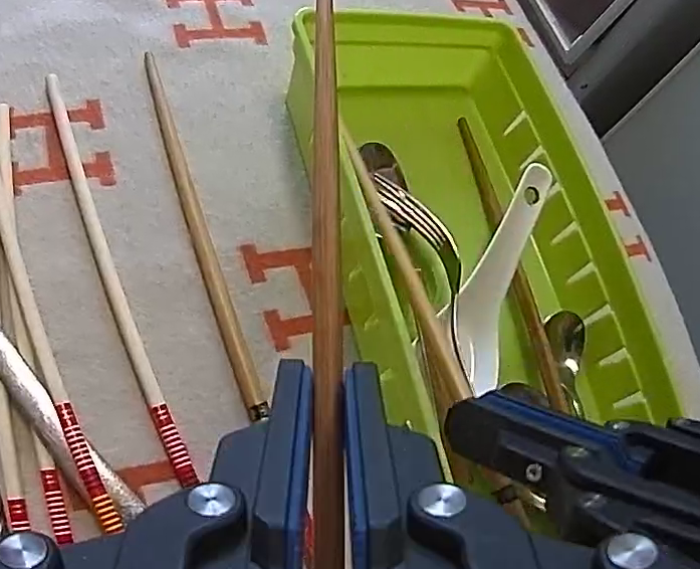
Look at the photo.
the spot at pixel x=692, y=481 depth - 6.2 inches
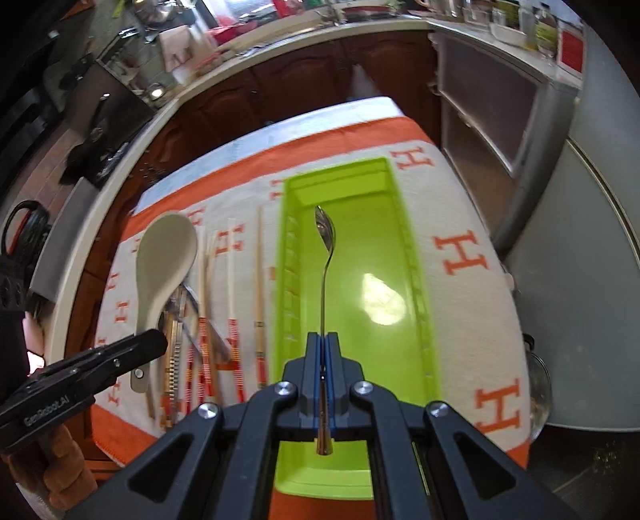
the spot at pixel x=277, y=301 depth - 7.6 inches
